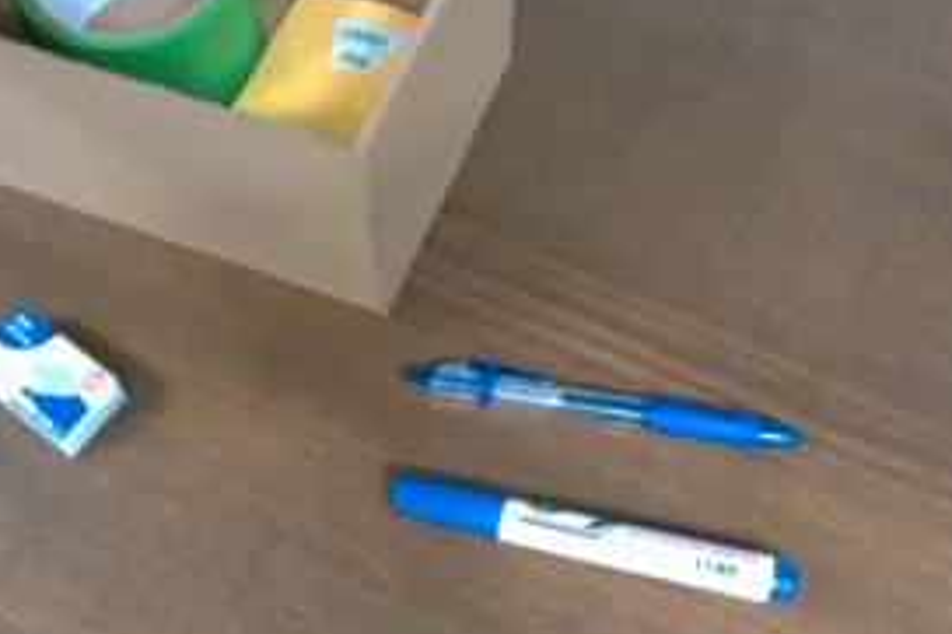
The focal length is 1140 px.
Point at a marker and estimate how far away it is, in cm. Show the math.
Location: (614, 544)
Opposite edges: (392, 492), (797, 586)
Apparent size = √((797 − 392)² + (586 − 492)²) = 416 px
Physical size ≈ 14.0 cm
Depth = focal length × physical size ÷ apparent size = 1140 × 14.0 ÷ 416 = 38.4 cm
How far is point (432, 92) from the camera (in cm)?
38.9
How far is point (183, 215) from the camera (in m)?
0.424
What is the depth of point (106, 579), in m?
0.391
